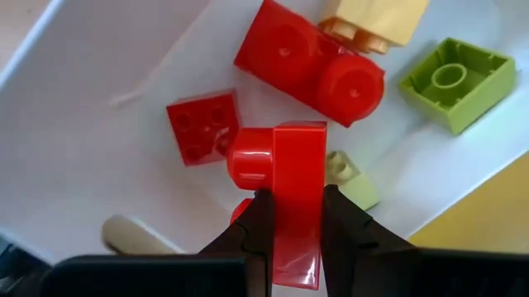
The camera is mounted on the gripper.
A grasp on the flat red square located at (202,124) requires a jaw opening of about 3 centimeters.
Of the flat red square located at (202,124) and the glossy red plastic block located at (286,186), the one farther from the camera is the flat red square.
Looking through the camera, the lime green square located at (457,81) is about 12 centimeters away.
